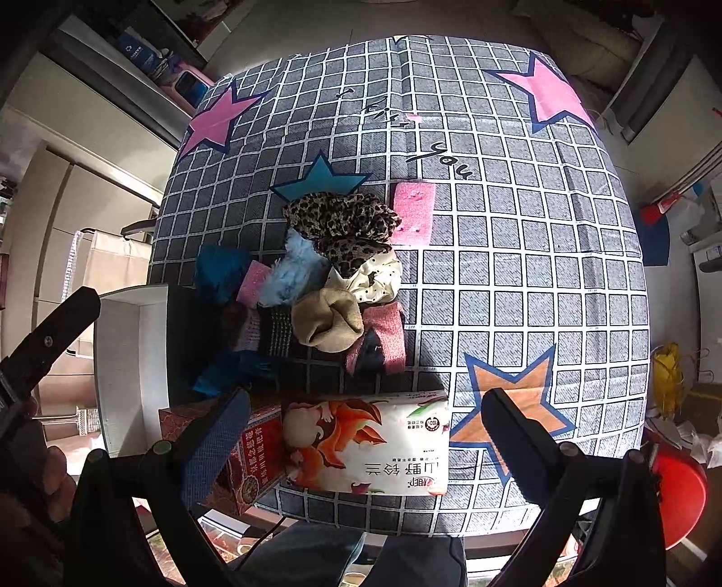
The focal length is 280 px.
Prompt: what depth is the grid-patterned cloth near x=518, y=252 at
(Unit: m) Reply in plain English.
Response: In camera coordinates, the grid-patterned cloth near x=518, y=252 has a depth of 0.271 metres.

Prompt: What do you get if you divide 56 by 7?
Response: Dividing 56 by 7 gives 8.

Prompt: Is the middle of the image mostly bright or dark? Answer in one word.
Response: Bright

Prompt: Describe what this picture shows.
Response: Two dark gripper arms reach over a table covered with a grey checked cloth with stars on it, where a pile of fabric items sits beside some boxes and a tissue-style packet.

